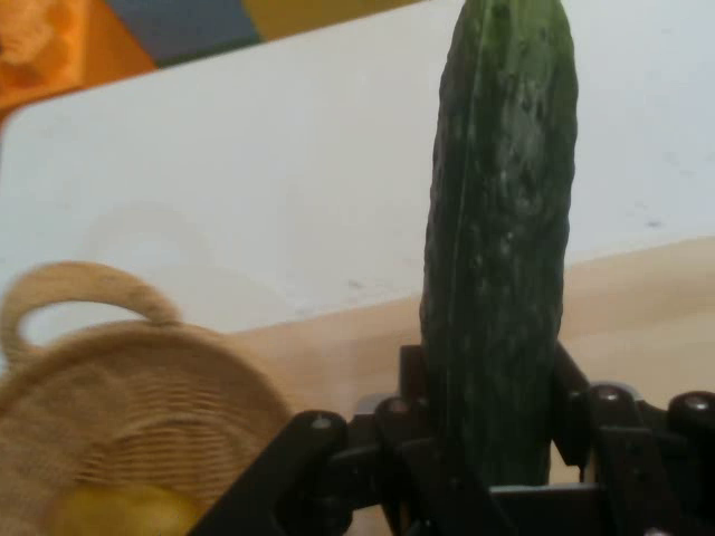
Q: In three-dimensional space, how far apart are the spot at x=533, y=237 and the spot at x=550, y=80 (cm)?
A: 3.2
Q: closer to camera: the spot at x=45, y=123 or the spot at x=492, y=183?
A: spot at x=492, y=183
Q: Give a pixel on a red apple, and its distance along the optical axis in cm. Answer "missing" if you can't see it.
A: missing
Q: Give a pixel on a cucumber, and its distance along the optical axis in cm. Answer "missing" if you can't see it.
A: x=499, y=257, 14.3 cm
